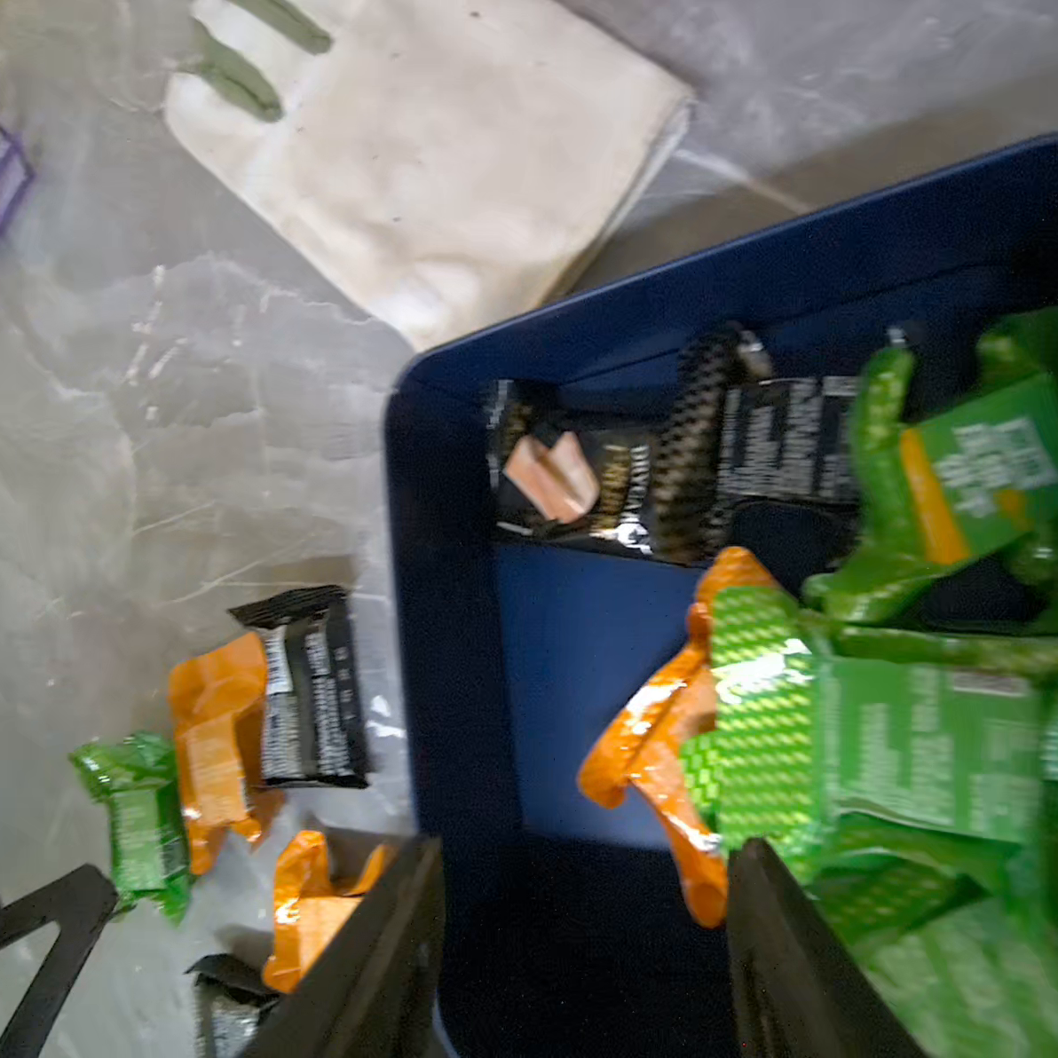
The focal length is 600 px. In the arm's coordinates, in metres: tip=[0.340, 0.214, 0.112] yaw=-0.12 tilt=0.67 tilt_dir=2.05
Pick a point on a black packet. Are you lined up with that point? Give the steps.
Black packet: pixel (311, 730)
Going straight down, the gripper lands at: (689, 746)
Offset right in the picture ≈ -0.156 m
Offset up in the picture ≈ -0.015 m, after correcting for the viewing angle (in raw pixels, the point is above the landing spot)
Picture right, in the arm's axes = (cos(yaw), sin(yaw)) = (cos(-0.12), sin(-0.12)) = (0.993, -0.120)
Picture up, in the arm's axes = (-sin(yaw), cos(yaw)) = (0.120, 0.993)
Move = offset right × picture right + offset up × picture up = -0.156 × (0.993, -0.120) + (-0.015) × (0.120, 0.993) = (-0.157, 0.004) m
Target = tip + move = (0.340, 0.214) + (-0.157, 0.004) = (0.183, 0.218) m
Length of the move = √((-0.157)² + 0.004²) = 0.157 m
Lined up (within 0.02 m)? 0.157 ≥ 0.02, so no
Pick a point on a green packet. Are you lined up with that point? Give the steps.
Green packet: pixel (127, 771)
Going straight down, the gripper lands at: (689, 746)
Offset right in the picture ≈ -0.264 m
Offset up in the picture ≈ -0.042 m
Picture right, in the arm's axes = (cos(yaw), sin(yaw)) = (cos(-0.12), sin(-0.12)) = (0.993, -0.120)
Picture up, in the arm's axes = (-sin(yaw), cos(yaw)) = (0.120, 0.993)
Move = offset right × picture right + offset up × picture up = -0.264 × (0.993, -0.120) + (-0.042) × (0.120, 0.993) = (-0.267, -0.010) m
Target = tip + move = (0.340, 0.214) + (-0.267, -0.010) = (0.073, 0.204) m
Length of the move = √((-0.267)² + (-0.010)²) = 0.267 m
Lined up (within 0.02 m)? 0.267 ≥ 0.02, so no
